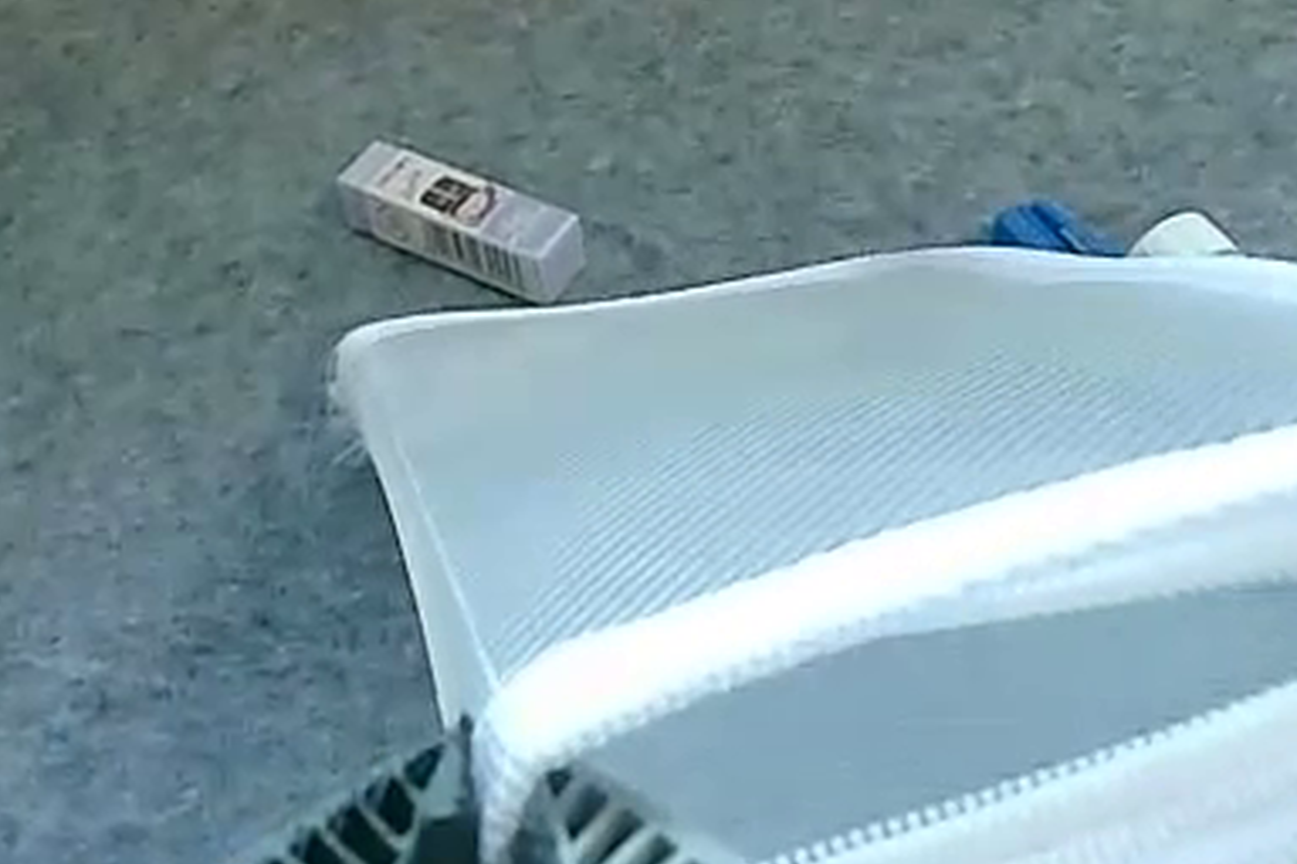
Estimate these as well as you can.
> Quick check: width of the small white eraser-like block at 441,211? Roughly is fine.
Around 2 cm, I'd say.
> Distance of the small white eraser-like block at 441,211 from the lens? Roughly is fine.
Maybe 33 cm.
